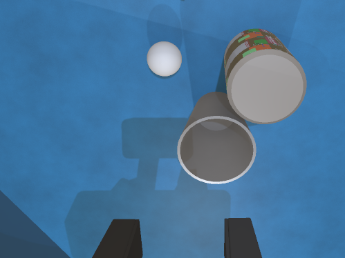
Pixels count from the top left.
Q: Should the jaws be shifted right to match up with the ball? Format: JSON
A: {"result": false}
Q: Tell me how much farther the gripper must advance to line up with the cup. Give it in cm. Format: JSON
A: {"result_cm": 29.0}
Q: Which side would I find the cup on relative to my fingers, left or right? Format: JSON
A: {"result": "right"}
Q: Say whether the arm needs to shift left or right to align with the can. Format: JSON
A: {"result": "right"}
